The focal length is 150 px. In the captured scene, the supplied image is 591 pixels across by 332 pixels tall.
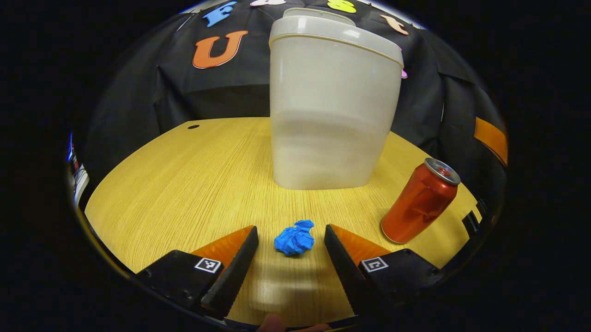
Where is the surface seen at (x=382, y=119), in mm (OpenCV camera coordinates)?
(115, -74, 158)

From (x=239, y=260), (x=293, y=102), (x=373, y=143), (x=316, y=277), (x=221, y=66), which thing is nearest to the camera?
(x=239, y=260)

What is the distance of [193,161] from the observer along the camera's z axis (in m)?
0.27

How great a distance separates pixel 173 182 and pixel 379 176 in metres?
0.40

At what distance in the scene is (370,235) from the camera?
6.00 inches

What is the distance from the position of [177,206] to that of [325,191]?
9.17 inches

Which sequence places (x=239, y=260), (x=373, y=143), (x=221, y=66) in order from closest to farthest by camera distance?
(x=239, y=260) < (x=373, y=143) < (x=221, y=66)

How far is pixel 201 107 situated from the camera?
1.933 ft

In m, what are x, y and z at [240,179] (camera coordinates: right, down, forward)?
(-0.090, 0.019, 0.236)

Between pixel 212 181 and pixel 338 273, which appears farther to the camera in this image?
pixel 212 181

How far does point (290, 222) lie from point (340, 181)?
0.10 m

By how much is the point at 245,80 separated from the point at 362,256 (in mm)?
763

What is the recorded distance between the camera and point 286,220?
0.570 ft

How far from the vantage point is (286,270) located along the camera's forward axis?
0.380 ft

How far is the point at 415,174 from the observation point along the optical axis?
117 mm

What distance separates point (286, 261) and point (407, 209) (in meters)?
0.14

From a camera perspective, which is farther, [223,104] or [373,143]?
[223,104]

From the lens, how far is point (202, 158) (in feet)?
0.93

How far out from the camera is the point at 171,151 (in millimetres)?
299

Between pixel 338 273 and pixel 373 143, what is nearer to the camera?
pixel 338 273

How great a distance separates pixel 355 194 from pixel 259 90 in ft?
2.10

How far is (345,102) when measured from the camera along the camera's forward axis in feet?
0.48

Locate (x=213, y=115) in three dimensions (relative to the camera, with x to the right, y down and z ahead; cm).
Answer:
(-41.5, -31.4, 62.7)
